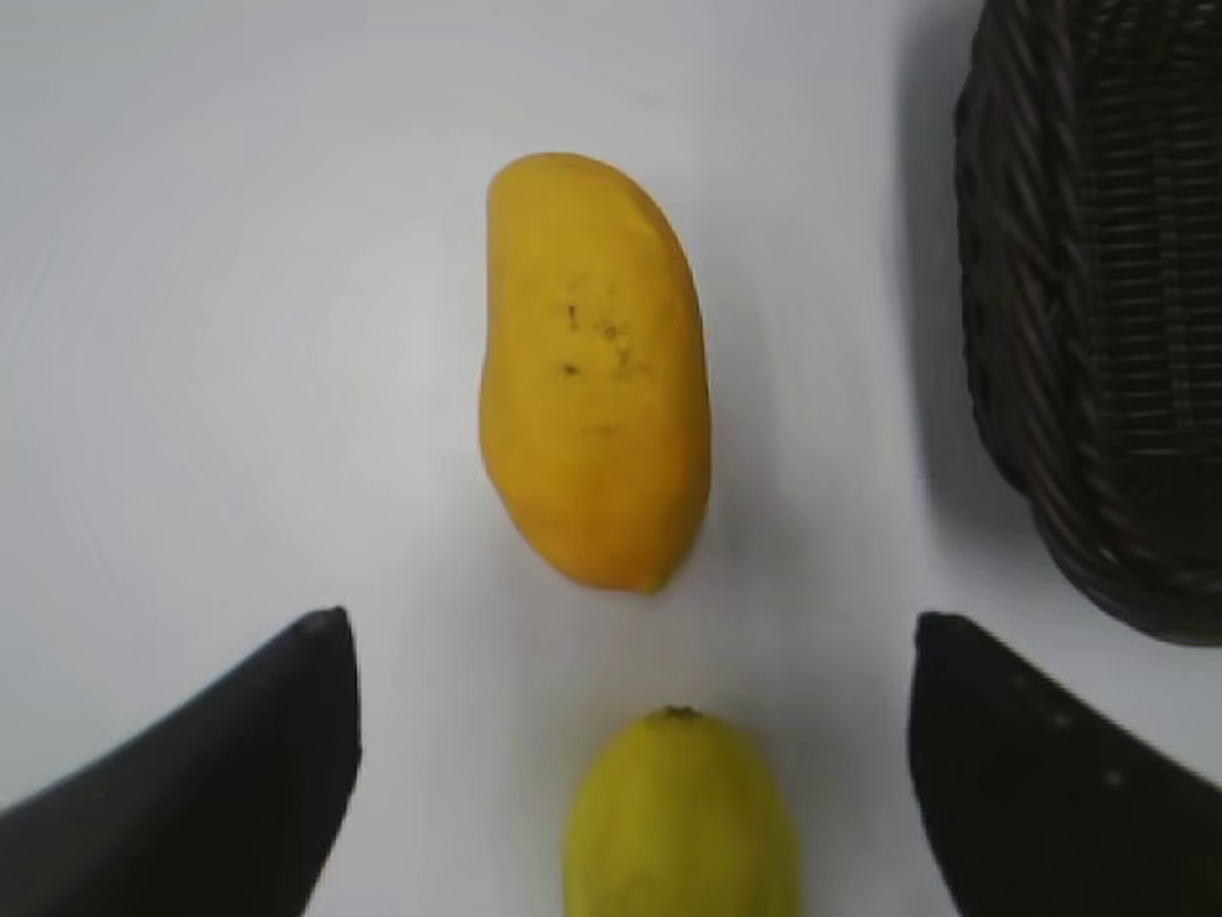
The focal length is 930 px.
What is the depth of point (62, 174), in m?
0.283
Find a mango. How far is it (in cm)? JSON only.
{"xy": [594, 367], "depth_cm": 22.4}
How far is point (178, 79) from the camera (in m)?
0.285
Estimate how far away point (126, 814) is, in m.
0.074
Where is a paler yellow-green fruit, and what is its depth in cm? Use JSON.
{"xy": [682, 820], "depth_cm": 21.1}
